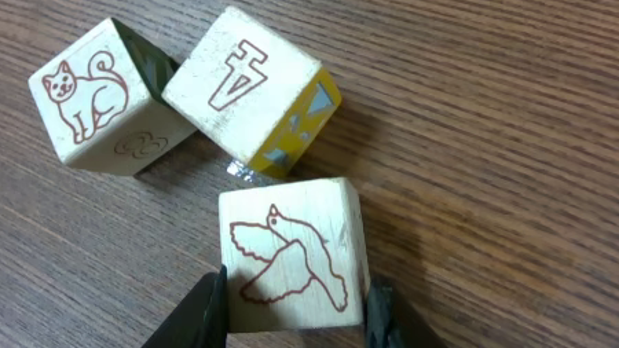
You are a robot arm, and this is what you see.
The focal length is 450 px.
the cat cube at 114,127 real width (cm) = 4.3
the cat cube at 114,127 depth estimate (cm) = 11.3
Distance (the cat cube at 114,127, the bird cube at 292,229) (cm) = 5.3
